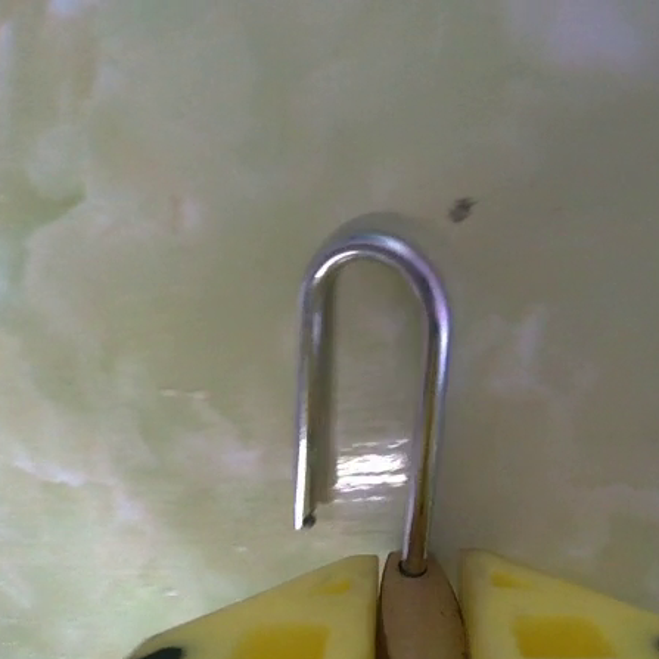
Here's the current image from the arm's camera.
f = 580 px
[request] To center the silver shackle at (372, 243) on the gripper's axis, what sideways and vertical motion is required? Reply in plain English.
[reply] Pointing the fingers straight at the silver shackle at (372, 243) calls for a shift of 0.7 cm to the left and 5.2 cm up.
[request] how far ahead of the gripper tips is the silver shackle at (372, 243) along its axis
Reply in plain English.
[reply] In the pointing direction, the distance still to close between the jaws and the silver shackle at (372, 243) is 1.2 cm.
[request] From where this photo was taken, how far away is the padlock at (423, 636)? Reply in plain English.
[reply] The z-distance from the camera to the padlock at (423, 636) is 8.0 cm.
